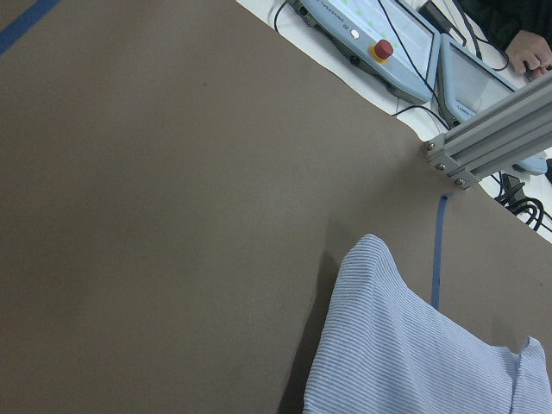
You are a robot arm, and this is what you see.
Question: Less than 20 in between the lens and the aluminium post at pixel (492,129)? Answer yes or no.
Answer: yes

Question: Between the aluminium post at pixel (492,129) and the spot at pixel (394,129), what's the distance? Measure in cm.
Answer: about 9.6 cm

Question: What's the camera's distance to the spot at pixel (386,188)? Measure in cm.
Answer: about 40.3 cm

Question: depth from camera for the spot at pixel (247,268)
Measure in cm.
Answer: about 28.6 cm

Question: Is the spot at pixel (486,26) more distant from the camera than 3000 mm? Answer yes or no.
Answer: no

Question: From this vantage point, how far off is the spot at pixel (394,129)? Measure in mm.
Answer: about 445 mm

